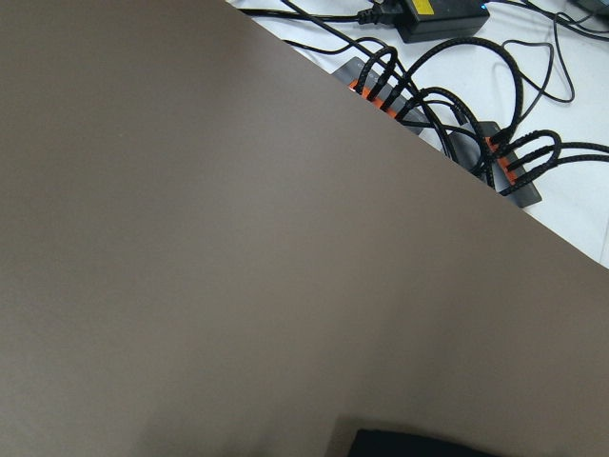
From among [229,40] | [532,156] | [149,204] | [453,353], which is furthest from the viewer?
[532,156]

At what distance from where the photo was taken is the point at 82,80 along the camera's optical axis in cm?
26.6

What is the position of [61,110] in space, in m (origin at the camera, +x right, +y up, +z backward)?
(-0.141, 0.070, -0.255)

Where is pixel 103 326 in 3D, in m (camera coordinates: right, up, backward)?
(-0.100, -0.047, -0.220)

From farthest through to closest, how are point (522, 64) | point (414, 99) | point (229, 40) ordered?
point (522, 64) → point (414, 99) → point (229, 40)

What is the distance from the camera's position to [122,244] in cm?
23.8

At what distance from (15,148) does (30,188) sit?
0.026 metres

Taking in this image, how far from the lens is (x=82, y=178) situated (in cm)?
24.4

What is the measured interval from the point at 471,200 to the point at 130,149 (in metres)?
0.235

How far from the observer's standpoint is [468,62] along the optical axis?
1.641 feet

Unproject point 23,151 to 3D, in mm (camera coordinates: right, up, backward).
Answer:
(-153, 43, -240)

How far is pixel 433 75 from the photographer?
473 millimetres

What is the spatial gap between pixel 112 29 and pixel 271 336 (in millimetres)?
221

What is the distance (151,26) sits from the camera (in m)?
0.297

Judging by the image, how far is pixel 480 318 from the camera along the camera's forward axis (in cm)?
29.1

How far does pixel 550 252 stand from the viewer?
0.331 metres

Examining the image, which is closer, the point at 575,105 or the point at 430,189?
the point at 430,189

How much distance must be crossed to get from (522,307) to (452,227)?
0.073 metres

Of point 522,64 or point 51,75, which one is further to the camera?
point 522,64

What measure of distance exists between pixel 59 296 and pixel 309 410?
5.51 inches

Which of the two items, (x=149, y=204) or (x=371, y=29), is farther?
(x=371, y=29)

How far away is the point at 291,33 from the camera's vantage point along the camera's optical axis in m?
0.427

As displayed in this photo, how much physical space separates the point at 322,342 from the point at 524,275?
6.43 inches
